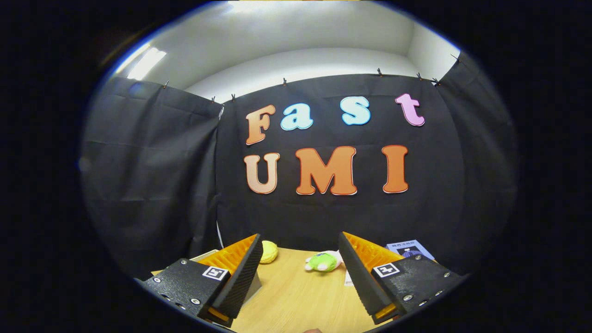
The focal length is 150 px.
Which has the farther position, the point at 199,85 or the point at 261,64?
the point at 199,85

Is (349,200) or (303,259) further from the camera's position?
(349,200)

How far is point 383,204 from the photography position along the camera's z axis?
752 mm

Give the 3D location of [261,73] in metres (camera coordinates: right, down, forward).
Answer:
(-0.576, -1.652, 1.702)

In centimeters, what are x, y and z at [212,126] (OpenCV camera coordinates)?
(-81.7, -49.7, 117.6)

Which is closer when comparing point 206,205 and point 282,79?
point 206,205

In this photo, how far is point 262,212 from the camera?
3.323 feet

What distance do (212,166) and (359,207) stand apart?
1148 millimetres

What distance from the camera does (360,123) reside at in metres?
0.834

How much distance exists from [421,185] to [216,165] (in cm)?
152.8

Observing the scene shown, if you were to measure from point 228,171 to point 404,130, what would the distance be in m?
1.319

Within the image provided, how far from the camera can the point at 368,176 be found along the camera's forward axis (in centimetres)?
79.9

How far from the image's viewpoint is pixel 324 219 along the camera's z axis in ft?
2.820

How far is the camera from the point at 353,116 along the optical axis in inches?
33.67

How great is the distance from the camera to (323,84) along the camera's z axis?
94.6 cm

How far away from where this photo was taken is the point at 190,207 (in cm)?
89.4

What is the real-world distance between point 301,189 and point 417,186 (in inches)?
28.15
